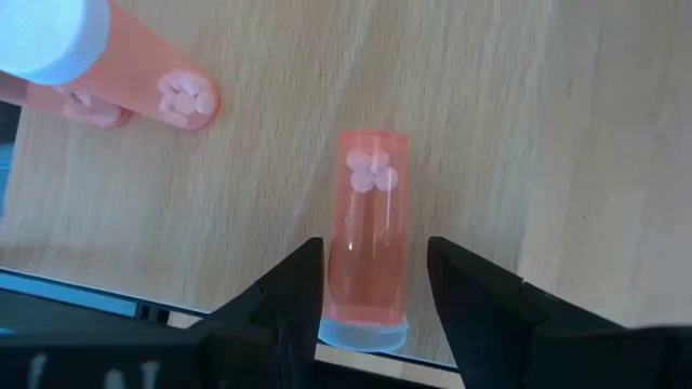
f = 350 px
Query: How far is the pink bottle at (368, 226) away from the spot at (67, 119) (m)? No need to be exact.
Result: Between the pink bottle at (368, 226) and the spot at (67, 119), the distance is 0.12 m.
Query: How far is the spot at (7, 254) away from the spot at (494, 291) (m)? No need to be exact.
Result: Between the spot at (7, 254) and the spot at (494, 291), the distance is 0.17 m.
Query: How far is the spot at (363, 43) away from the spot at (577, 97) (m)? No need to be exact.
Result: Between the spot at (363, 43) and the spot at (577, 97), the distance is 0.20 m.
Query: How far is the spot at (680, 152) away from the spot at (679, 209) (m)? No need to be exact.
Result: Between the spot at (680, 152) and the spot at (679, 209), the distance is 0.04 m.
Query: Tell me the distance from the viewpoint to the spot at (494, 291). Measure in m. No need to be exact.
Result: The z-distance from the camera to the spot at (494, 291) is 0.07 m.
Query: Find the difference in distance from the camera, the spot at (577, 97) versus the spot at (363, 43). Measure in m. No need to be exact.
Result: With the spot at (363, 43) set to zero depth, the spot at (577, 97) sits at 0.13 m.
Query: Of the spot at (67, 119) and the pink bottle at (368, 226), which one is farther from the camera?
Result: Ranking the pink bottle at (368, 226) and the spot at (67, 119) by depth, the farther comes out as the spot at (67, 119).
Query: Find the depth of the spot at (680, 152). Measure in m. No need to be exact.
Result: The z-distance from the camera to the spot at (680, 152) is 0.24 m.
